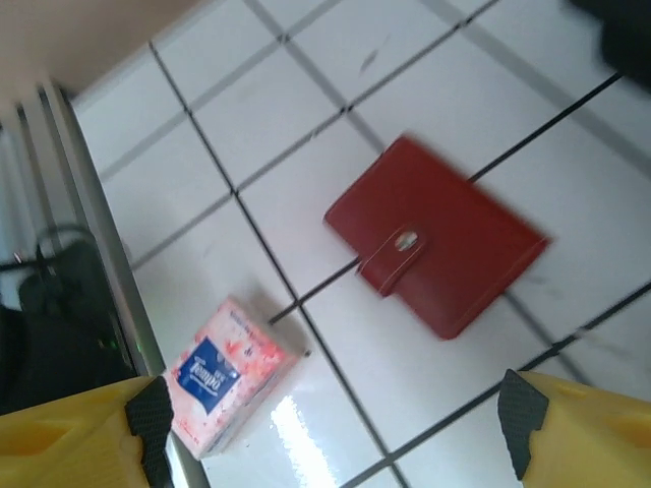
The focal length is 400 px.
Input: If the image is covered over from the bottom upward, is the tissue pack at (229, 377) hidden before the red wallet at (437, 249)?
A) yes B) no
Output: A) yes
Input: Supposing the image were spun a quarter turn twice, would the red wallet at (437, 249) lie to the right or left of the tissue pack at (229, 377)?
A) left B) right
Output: A) left
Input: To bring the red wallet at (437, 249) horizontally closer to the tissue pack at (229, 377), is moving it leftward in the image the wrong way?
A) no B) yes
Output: A) no
